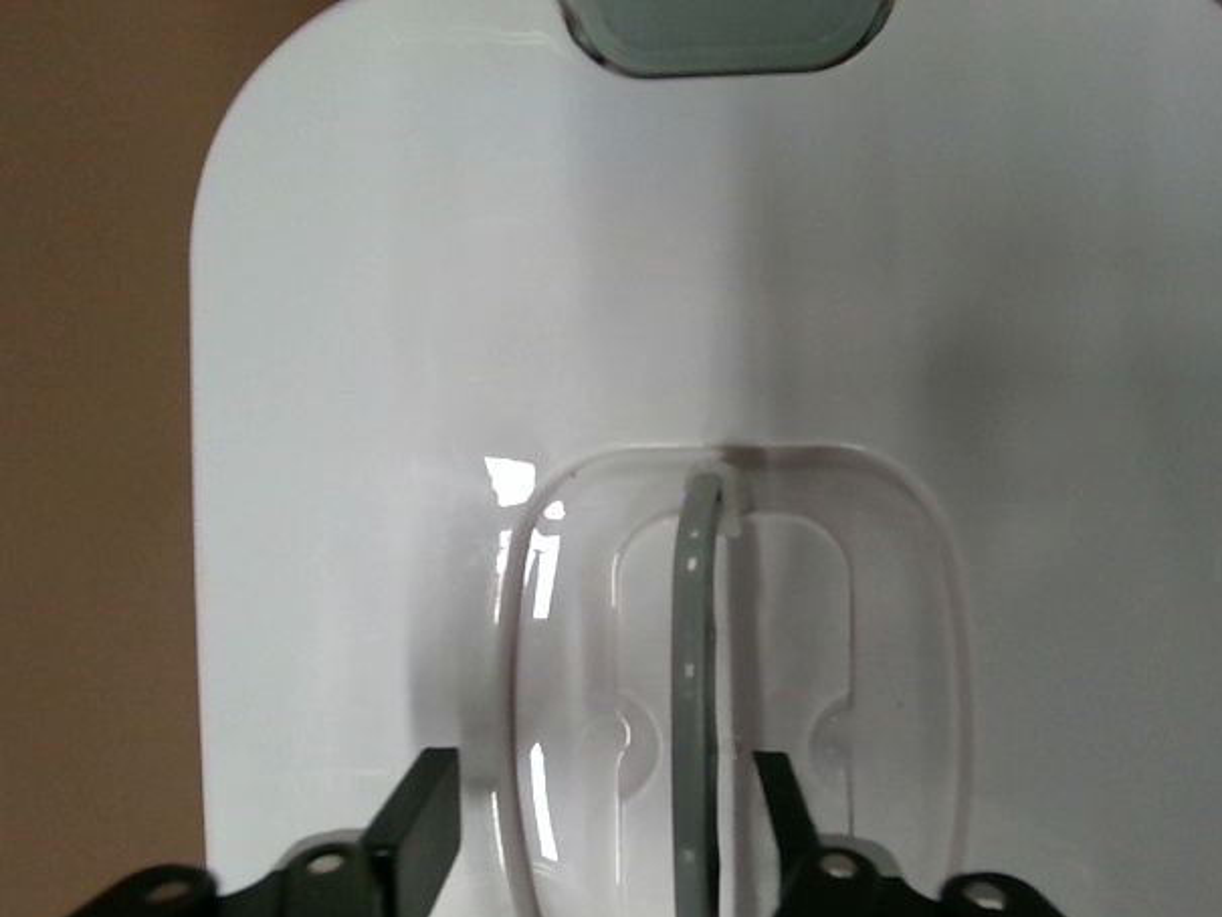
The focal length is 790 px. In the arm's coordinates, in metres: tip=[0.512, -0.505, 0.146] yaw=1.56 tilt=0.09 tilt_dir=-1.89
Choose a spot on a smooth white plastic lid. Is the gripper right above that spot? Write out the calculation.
Smooth white plastic lid: pixel (406, 303)
Going straight down, the gripper lands at: (604, 787)
Gap right in the picture ≈ -0.039 m
Gap up in the picture ≈ 0.103 m
Picture right, in the arm's axes = (cos(yaw), sin(yaw)) = (cos(1.56), sin(1.56)) = (0.011, 1.000)
Picture up, in the arm's axes = (-sin(yaw), cos(yaw)) = (-1.000, 0.011)
Move = gap right * picture right + gap up * picture up = -0.039 * (0.011, 1.000) + 0.103 * (-1.000, 0.011) = (-0.103, -0.038) m
Target = tip + move = (0.512, -0.505) + (-0.103, -0.038) = (0.409, -0.543) m
Distance to move = sqrt((-0.103)^2 + (-0.038)^2) = 0.110 m
Lined up (within 0.02 m)? 0.110 >= 0.02, so no
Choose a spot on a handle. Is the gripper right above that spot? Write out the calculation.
Handle: pixel (695, 748)
Going straight down, the gripper lands at: (604, 787)
Gap right in the picture ≈ 0.021 m
Gap up in the picture ≈ 0.018 m
Picture right, in the arm's axes = (cos(yaw), sin(yaw)) = (cos(1.56), sin(1.56)) = (0.011, 1.000)
Picture up, in the arm's axes = (-sin(yaw), cos(yaw)) = (-1.000, 0.011)
Move = gap right * picture right + gap up * picture up = 0.021 * (0.011, 1.000) + 0.018 * (-1.000, 0.011) = (-0.018, 0.021) m
Target = tip + move = (0.512, -0.505) + (-0.018, 0.021) = (0.494, -0.484) m
Distance to move = sqrt((-0.018)^2 + 0.021^2) = 0.028 m
Lined up (within 0.02 m)? 0.028 >= 0.02, so no
